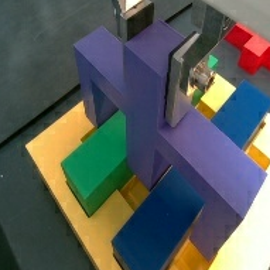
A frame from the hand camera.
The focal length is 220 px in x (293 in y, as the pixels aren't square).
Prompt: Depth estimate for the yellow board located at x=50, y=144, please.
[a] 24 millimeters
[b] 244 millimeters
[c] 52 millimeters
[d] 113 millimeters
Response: b

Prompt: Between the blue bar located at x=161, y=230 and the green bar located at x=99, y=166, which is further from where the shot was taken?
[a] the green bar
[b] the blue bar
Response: a

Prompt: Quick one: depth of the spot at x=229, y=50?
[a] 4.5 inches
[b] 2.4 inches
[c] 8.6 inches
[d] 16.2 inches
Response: d

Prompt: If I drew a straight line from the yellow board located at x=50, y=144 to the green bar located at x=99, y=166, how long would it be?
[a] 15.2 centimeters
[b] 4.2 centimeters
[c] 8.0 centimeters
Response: c

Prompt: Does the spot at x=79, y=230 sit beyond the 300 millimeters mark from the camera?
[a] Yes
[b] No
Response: b

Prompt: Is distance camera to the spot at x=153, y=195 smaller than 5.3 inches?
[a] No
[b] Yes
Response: a

